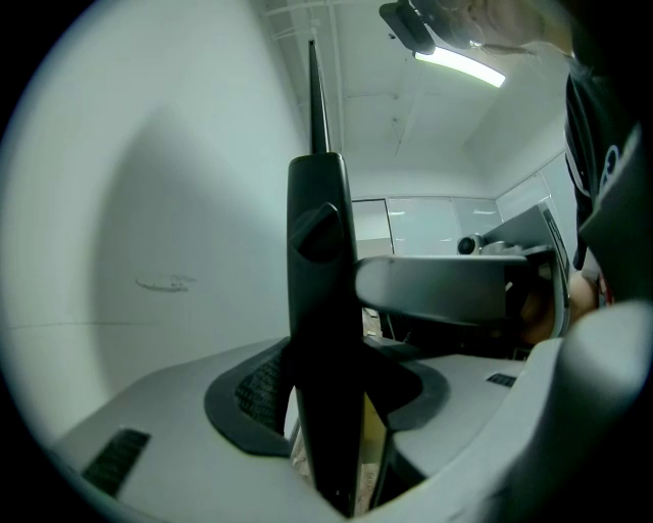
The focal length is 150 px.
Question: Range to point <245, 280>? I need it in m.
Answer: The depth is 0.497 m.

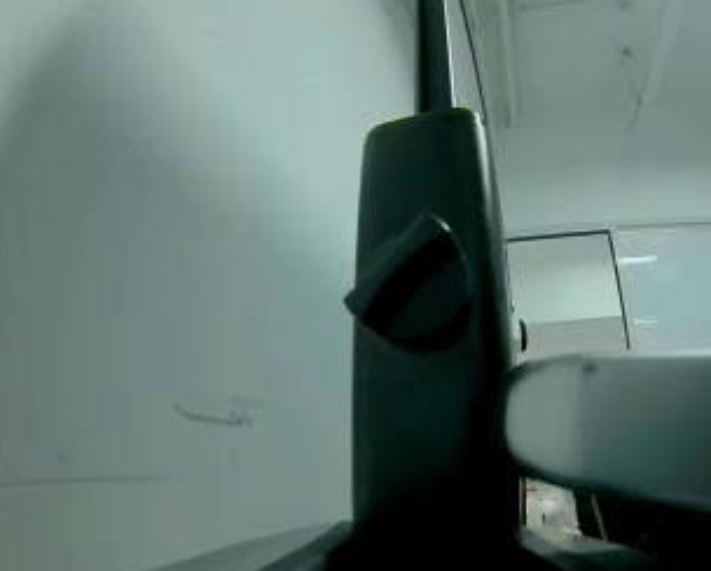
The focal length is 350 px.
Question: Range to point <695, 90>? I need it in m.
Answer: The depth is 1.809 m.

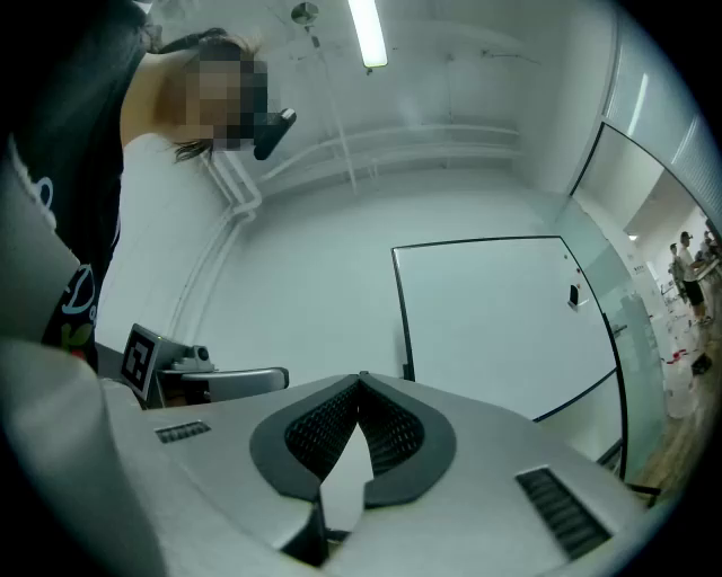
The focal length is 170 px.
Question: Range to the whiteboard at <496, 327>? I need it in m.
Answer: The depth is 0.523 m.

